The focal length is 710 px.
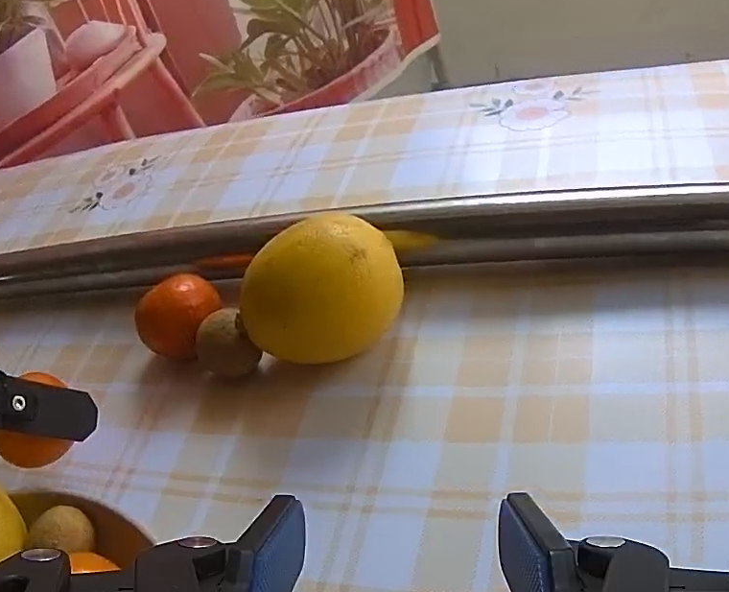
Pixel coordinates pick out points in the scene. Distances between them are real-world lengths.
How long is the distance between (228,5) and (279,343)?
813 millimetres

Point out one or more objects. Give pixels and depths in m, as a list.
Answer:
- tan fruit bowl (115, 519): 0.223 m
- small brown round fruit (60, 527): 0.222 m

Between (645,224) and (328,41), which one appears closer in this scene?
(645,224)

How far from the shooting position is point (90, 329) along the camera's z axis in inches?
14.10

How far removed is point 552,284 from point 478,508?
10.2cm

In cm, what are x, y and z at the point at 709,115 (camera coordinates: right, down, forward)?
(17.9, -9.7, 33.6)

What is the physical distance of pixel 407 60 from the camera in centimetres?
120.1

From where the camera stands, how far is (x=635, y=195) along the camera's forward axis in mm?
260

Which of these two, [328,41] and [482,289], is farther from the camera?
[328,41]

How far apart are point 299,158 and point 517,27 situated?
3.449 feet

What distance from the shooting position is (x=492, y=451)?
0.760 ft

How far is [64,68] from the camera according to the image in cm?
79.6

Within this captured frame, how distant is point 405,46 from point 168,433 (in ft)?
3.40

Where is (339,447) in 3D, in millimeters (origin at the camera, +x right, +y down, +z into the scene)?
(-9, 54, 254)

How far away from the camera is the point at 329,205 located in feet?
1.22

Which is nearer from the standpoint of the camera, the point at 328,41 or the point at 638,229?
the point at 638,229

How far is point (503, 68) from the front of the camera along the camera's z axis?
1.39 m

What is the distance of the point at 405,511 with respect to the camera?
225 millimetres
